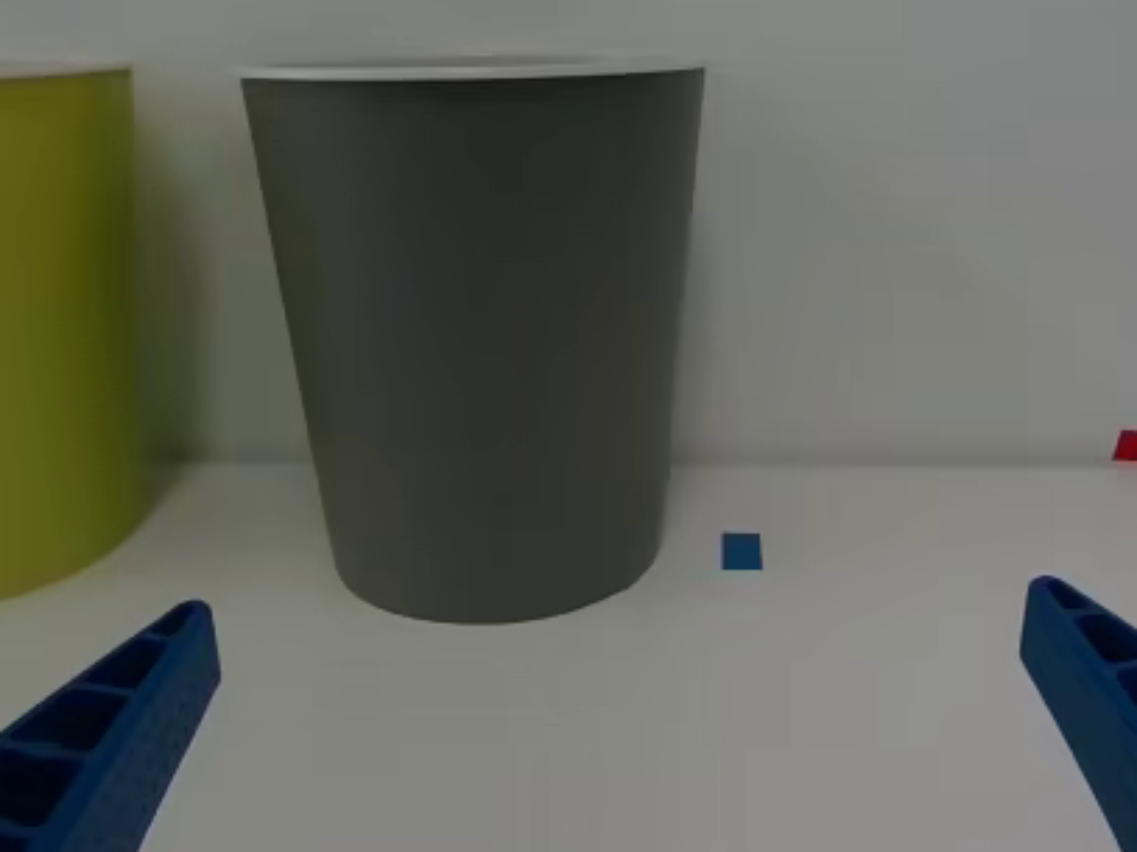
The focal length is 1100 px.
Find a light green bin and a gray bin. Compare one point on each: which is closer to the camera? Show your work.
Light green bin: pixel (40, 331), depth: about 46.2 cm
Gray bin: pixel (484, 344), depth: about 41.5 cm
Comparison: 41.5 < 46.2
Closer to the camera: gray bin
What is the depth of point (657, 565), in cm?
50.6
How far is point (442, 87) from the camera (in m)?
0.376
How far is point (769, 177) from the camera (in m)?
0.580
